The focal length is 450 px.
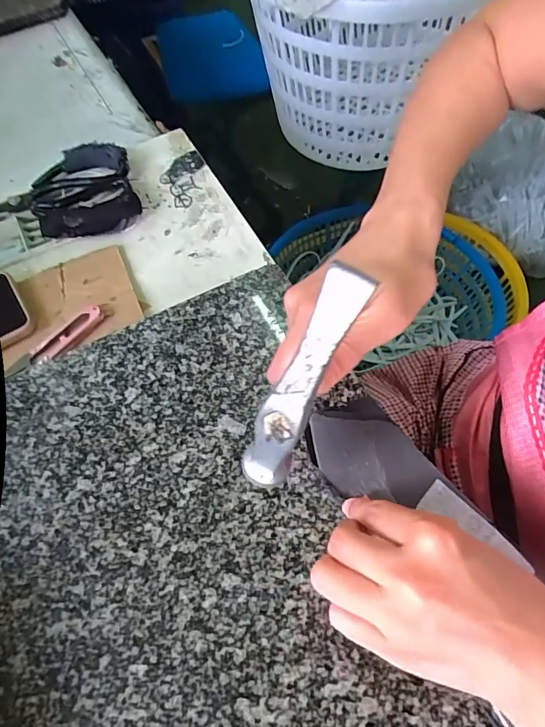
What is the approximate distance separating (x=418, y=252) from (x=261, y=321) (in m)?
0.151

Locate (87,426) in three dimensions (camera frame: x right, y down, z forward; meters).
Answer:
(-0.140, 0.048, 0.338)

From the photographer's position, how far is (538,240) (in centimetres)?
117.1

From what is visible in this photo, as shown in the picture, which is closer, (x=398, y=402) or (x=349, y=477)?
(x=349, y=477)

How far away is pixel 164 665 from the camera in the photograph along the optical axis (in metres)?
0.265

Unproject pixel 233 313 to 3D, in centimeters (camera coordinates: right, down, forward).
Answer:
(-3.3, -4.2, 38.1)

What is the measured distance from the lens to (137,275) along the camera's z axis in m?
0.427

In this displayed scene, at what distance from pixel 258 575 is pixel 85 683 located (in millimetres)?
116

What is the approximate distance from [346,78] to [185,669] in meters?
0.773

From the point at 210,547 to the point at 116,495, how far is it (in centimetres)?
7.7

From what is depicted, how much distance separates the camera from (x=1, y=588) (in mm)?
287

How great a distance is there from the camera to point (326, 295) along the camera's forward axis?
19.6 centimetres

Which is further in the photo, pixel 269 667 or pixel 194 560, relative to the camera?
pixel 194 560

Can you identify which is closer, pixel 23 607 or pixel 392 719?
pixel 392 719

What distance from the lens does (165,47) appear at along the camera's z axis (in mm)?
1147

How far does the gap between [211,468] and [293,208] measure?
1.382m

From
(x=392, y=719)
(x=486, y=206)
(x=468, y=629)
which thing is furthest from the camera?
(x=486, y=206)

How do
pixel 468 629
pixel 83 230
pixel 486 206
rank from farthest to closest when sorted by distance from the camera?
1. pixel 486 206
2. pixel 83 230
3. pixel 468 629

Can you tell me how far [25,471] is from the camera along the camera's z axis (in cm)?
32.4

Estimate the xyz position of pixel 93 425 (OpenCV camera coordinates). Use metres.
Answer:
(-0.136, 0.047, 0.339)

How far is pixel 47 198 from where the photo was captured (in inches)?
18.73

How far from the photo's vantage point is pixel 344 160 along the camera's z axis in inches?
34.44

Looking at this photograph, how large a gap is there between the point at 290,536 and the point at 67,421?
187 millimetres
